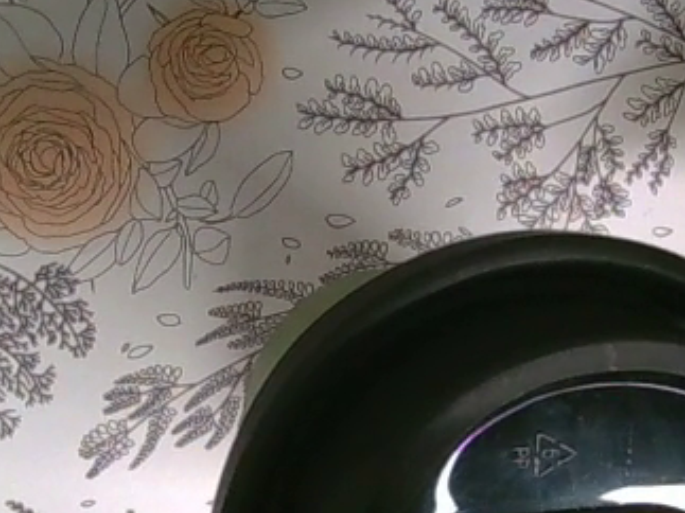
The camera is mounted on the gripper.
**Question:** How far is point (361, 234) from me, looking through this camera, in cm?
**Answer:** 21 cm

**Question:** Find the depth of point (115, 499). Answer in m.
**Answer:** 0.20 m

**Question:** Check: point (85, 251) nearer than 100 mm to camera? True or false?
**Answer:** False

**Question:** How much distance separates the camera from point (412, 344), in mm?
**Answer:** 94 mm

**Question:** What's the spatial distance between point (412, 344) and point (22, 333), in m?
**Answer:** 0.13 m

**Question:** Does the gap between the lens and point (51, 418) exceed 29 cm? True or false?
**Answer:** False

